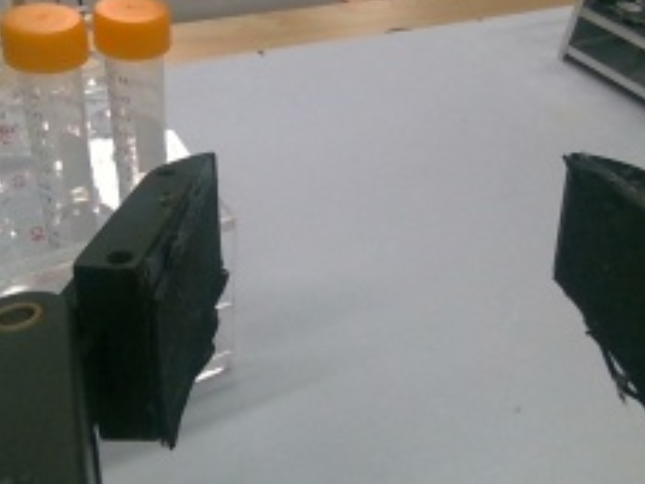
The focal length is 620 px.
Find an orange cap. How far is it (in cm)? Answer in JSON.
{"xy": [131, 12], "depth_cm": 16.6}
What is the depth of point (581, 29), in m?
0.45
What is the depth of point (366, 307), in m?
0.25
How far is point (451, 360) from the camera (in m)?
0.24
